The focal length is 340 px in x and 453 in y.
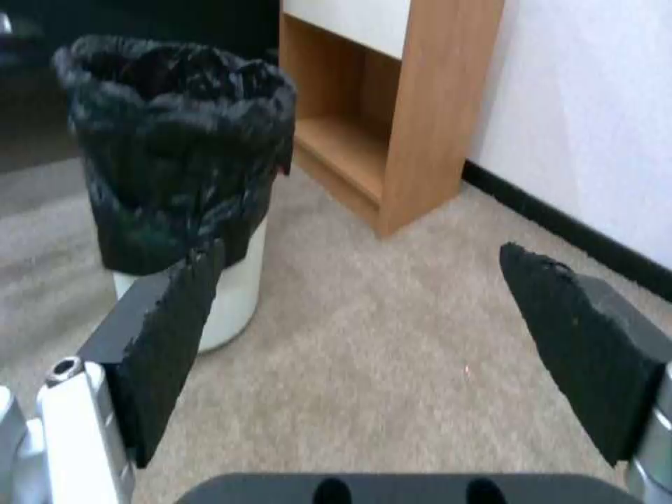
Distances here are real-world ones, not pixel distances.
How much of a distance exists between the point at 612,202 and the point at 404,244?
46.3 cm

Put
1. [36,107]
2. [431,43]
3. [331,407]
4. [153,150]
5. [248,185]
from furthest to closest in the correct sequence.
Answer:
[36,107] > [431,43] > [331,407] > [248,185] > [153,150]

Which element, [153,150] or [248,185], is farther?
[248,185]

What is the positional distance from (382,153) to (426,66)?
25.3cm

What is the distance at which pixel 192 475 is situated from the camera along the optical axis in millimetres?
388

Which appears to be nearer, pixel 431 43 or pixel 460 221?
pixel 431 43

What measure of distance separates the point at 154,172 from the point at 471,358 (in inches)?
19.30

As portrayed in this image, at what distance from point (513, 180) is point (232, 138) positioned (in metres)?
0.786

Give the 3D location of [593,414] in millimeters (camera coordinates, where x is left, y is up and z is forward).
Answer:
(-64, -30, 84)

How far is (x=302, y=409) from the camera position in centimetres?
45.9

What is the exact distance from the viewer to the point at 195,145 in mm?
336

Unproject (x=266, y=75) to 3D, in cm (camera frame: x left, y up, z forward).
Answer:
(9.6, 18.4, 46.5)

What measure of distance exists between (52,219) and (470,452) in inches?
32.04

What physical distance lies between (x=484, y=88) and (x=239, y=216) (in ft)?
2.244

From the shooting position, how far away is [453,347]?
1.832 ft

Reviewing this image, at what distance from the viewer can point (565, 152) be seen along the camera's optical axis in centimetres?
77.6

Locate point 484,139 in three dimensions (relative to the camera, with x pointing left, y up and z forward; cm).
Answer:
(-40.1, 23.1, 91.2)

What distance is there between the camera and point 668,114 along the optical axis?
25.10 inches

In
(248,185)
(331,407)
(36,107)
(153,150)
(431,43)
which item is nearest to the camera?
(153,150)

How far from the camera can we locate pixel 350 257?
691 mm

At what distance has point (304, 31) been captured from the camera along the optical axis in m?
0.876

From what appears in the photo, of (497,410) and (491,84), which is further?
(491,84)

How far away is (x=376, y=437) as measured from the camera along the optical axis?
0.443m
